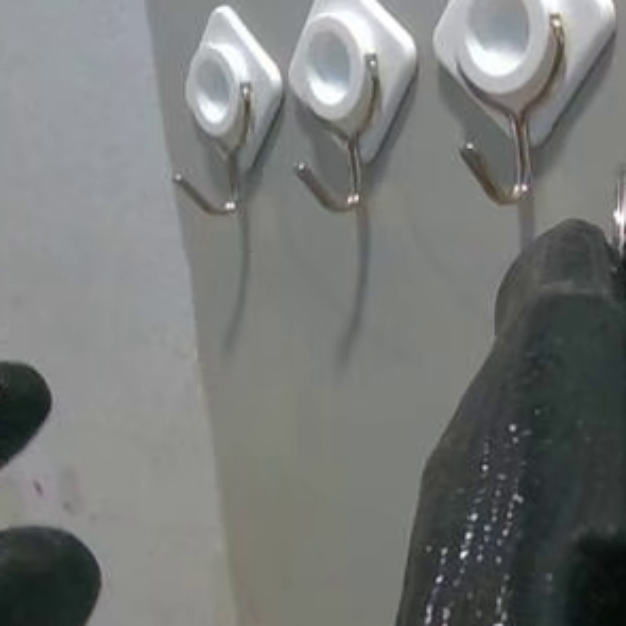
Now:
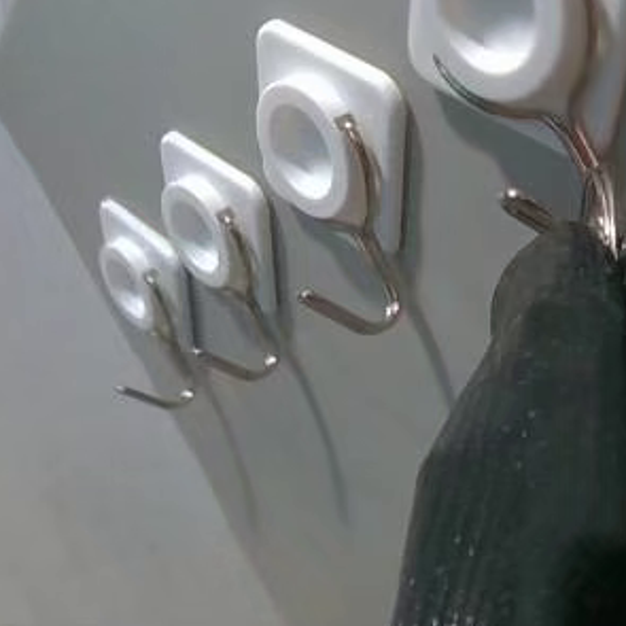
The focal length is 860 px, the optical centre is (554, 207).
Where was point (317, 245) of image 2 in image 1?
[448, 114]
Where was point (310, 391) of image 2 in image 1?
[372, 239]
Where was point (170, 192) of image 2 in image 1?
[321, 20]
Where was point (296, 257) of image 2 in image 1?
[417, 118]
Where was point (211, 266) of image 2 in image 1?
[331, 99]
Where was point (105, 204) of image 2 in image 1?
[220, 9]
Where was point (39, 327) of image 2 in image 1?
[52, 98]
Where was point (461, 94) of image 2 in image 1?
out of view
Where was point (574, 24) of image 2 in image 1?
out of view
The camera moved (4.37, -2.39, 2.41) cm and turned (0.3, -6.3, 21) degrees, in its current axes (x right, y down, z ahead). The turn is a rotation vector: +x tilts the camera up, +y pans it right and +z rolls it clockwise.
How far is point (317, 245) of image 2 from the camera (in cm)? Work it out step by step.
Same point in image 1: (448, 114)
Lens distortion: small
Corrected for the turn = (448, 114) rotated by (-0.3, 6.3, -21) degrees = (516, 146)
Parallax in x = 516 - 317 = 199 px
Pixels from centre = 516 - 554 = -38 px
Depth = (focal length * move right - pixels from centre * move ahead) / parallax = (860 * 4.37 - (-38) * 2.41) / 199 = (3758.2 - (-91.58)) / 199 = 3849.78 / 199 = 19.3 cm
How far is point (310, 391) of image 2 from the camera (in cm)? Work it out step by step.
Same point in image 1: (372, 239)
Lens distortion: small
Corrected for the turn = (372, 239) rotated by (-0.3, 6.3, -21) degrees = (491, 288)
Parallax in x = 491 - 310 = 181 px
Pixels from centre = 491 - 554 = -63 px
Depth = (focal length * move right - pixels from centre * move ahead) / parallax = (860 * 4.37 - (-63) * 2.41) / 181 = (3758.2 - (-151.83)) / 181 = 3910.03 / 181 = 21.6 cm
